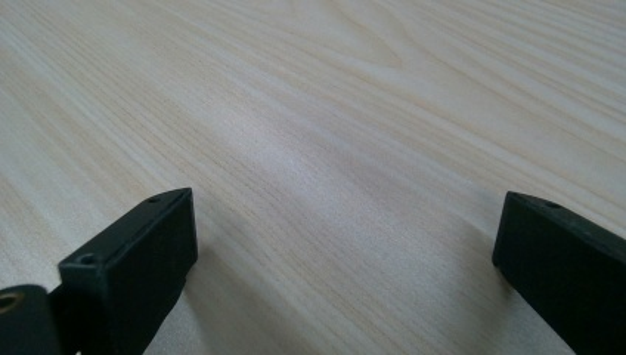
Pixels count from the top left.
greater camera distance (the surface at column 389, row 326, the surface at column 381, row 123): The surface at column 381, row 123.
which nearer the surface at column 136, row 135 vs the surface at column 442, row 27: The surface at column 136, row 135.
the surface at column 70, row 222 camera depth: 10.6 centimetres.
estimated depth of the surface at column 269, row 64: 13.8 centimetres.
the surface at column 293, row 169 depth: 11.4 centimetres.
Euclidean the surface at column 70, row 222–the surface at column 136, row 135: 3.7 centimetres.
